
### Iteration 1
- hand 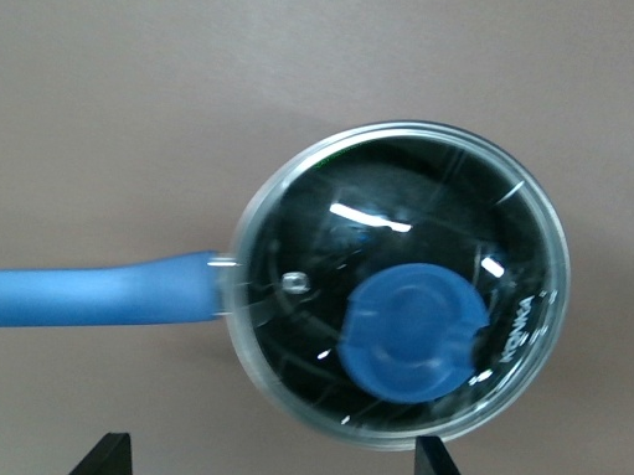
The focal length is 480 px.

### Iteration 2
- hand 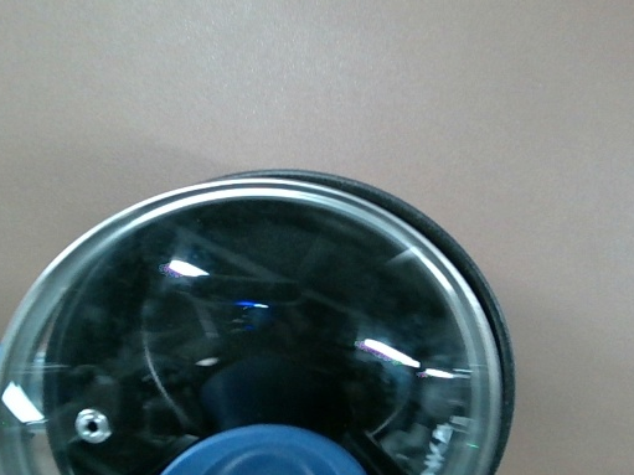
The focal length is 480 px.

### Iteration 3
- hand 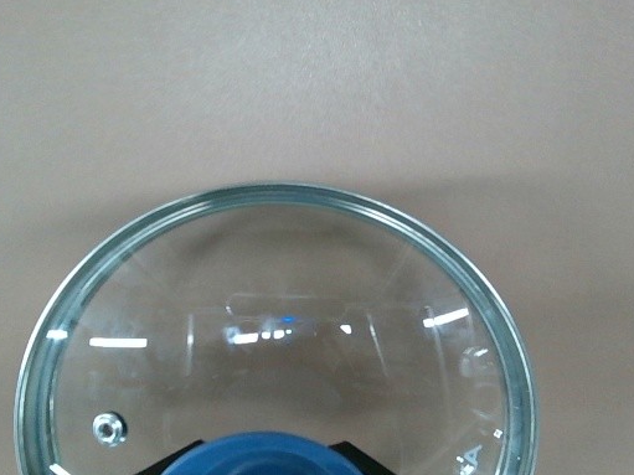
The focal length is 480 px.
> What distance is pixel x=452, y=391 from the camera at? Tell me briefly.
The image puts pixel x=452, y=391 at a depth of 22.0cm.
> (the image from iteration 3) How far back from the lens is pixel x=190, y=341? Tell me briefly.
Pixel x=190, y=341 has a depth from the camera of 22.2cm.
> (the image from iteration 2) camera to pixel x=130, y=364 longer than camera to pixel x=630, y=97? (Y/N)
N.
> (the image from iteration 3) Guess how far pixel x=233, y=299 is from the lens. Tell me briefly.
Measured from the camera, pixel x=233, y=299 is 22.2cm away.
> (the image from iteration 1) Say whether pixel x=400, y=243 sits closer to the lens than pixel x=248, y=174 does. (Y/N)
Y.
